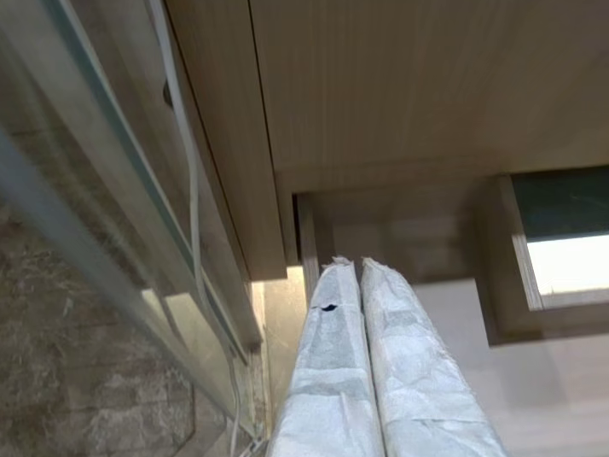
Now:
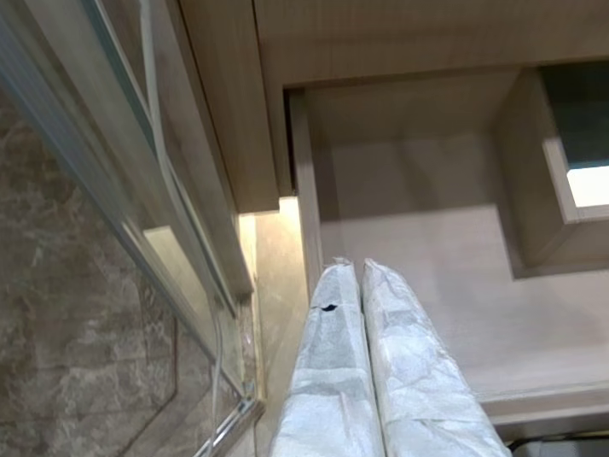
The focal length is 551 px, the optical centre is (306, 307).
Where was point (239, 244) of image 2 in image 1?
[250, 304]
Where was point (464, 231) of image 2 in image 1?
[447, 301]
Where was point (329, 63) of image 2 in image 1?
[331, 180]
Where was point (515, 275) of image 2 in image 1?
[491, 342]
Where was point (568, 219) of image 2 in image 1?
[532, 305]
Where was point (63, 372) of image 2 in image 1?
[93, 413]
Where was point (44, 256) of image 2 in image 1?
[74, 306]
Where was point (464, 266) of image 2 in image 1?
[447, 334]
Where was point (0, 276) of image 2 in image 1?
[34, 324]
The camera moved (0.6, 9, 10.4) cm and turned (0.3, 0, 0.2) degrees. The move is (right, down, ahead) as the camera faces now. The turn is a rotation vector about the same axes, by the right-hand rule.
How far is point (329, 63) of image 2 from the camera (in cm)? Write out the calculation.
Match in image 1: (331, 180)
Lens distortion: small
With the camera's turn undone = (331, 180) rotated by (-0.3, 0, -0.2) degrees = (331, 183)
Shift in y = 183 − 63 = 120 px
Pixels from centre = 183 − 307 = -124 px
Depth = (focal length × move down − pixels from centre × move ahead) ÷ shift = (551 × 9 − (-124) × 10.4) ÷ 120 = (4959 − (-1289.6)) ÷ 120 = 6248.6 ÷ 120 = 52.1 cm
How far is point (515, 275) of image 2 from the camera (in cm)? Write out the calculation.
Match in image 1: (491, 342)
Lens distortion: small
With the camera's turn undone = (491, 342) rotated by (-0.3, 0, -0.2) degrees = (491, 344)
Shift in y = 344 − 275 = 69 px
Pixels from centre = 344 − 307 = 37 px
Depth = (focal length × move down − pixels from centre × move ahead) ÷ shift = (551 × 9 − 37 × 10.4) ÷ 69 = (4959 − 384.8) ÷ 69 = 4574.2 ÷ 69 = 66.3 cm
